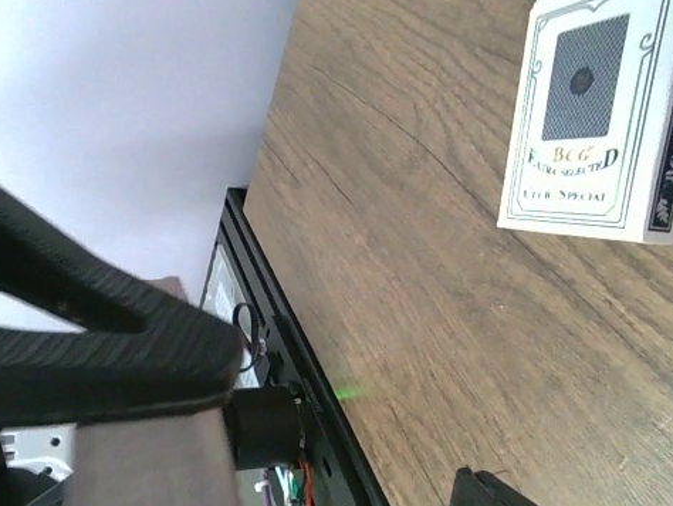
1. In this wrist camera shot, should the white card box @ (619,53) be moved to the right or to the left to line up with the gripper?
Left.
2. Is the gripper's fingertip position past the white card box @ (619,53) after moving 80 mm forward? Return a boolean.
False
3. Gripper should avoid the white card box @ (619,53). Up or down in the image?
Down.
